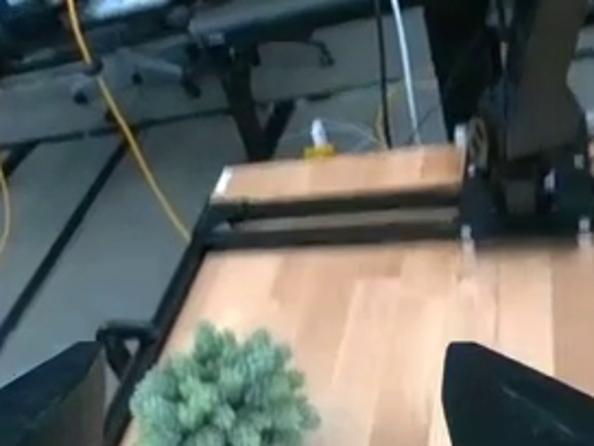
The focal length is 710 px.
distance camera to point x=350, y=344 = 70.8 centimetres
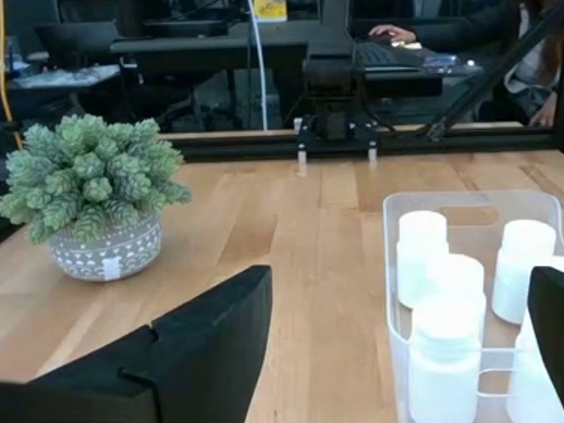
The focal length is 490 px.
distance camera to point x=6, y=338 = 41.0 centimetres
